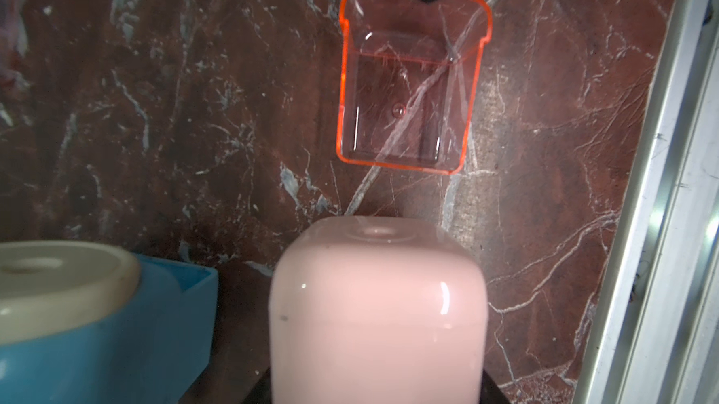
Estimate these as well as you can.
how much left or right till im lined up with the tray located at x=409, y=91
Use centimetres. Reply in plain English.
Around 1.8 cm to the right.
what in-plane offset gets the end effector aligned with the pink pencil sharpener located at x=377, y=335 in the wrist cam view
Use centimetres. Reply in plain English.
Move 0.1 cm to the right and 3.6 cm up.
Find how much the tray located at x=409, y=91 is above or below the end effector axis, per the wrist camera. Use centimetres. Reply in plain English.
Jog 7.4 cm up.
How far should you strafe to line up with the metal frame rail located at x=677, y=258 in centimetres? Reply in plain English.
Maybe 16.0 cm to the right.
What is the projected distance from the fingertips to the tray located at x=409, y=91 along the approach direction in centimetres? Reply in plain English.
7.9 cm more.
